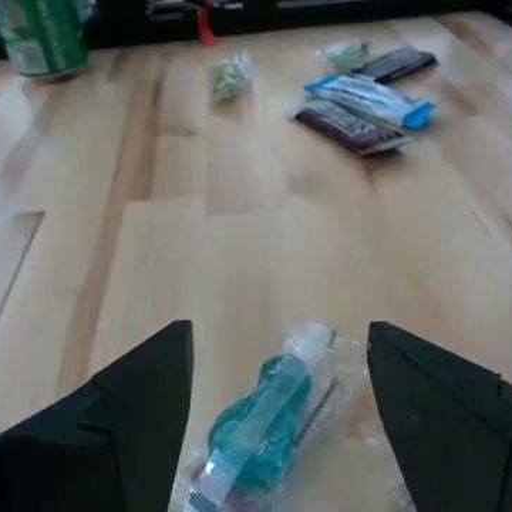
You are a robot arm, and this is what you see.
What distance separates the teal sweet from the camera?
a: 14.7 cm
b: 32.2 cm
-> a
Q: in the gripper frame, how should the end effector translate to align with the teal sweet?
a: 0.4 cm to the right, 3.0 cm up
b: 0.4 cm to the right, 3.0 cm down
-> b
